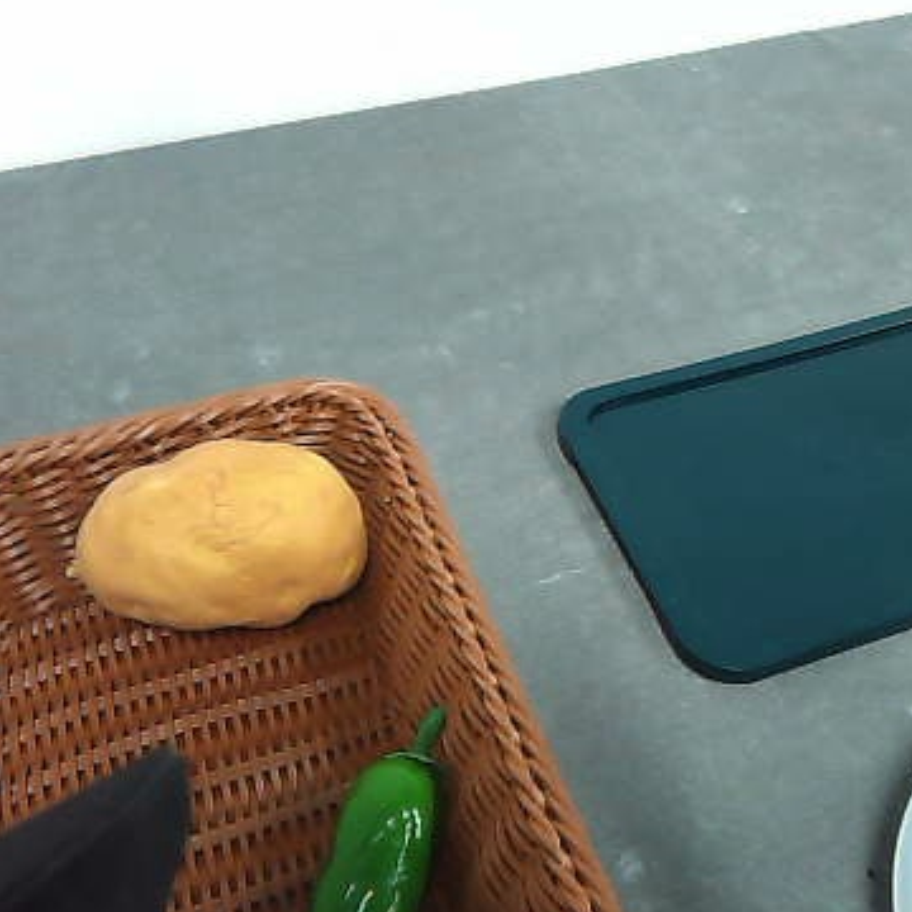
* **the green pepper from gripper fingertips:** 236 millimetres
